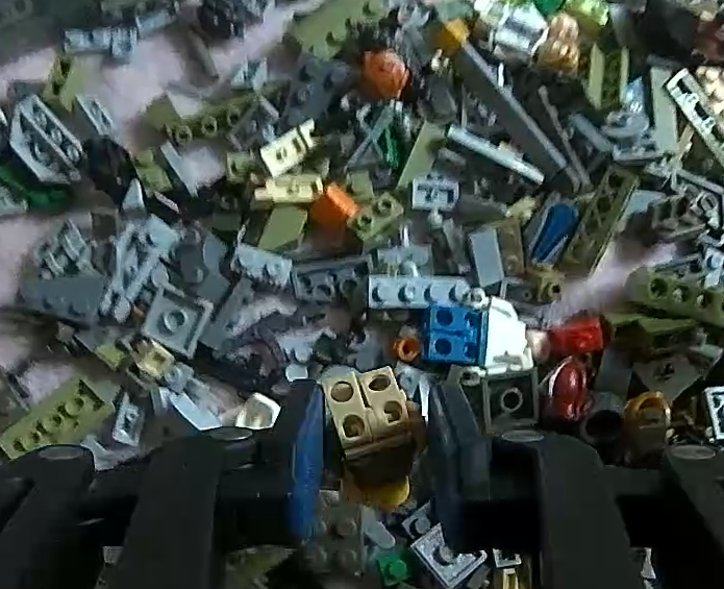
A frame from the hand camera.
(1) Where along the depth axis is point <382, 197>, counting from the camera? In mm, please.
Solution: 227 millimetres
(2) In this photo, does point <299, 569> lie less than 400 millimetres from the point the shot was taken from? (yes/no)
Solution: yes
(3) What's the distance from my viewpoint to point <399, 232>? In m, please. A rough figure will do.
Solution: 0.23 metres
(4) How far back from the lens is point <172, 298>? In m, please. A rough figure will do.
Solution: 0.22 metres
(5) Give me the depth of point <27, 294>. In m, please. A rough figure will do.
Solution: 0.21 metres
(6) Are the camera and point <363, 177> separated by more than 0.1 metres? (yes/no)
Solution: yes
